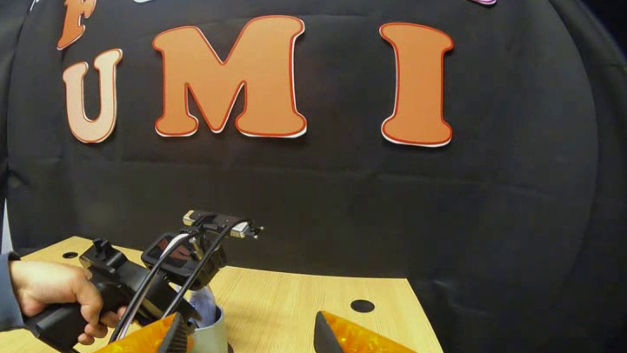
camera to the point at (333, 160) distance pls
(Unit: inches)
Approximately 22.7 in.
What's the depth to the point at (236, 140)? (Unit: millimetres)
Approximately 584 mm.
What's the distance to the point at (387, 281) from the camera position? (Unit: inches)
Approximately 24.5 in.
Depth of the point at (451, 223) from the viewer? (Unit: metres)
Approximately 0.581 m.
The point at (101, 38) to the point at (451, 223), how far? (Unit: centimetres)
Approximately 110.0 cm.
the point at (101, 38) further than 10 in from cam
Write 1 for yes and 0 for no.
1
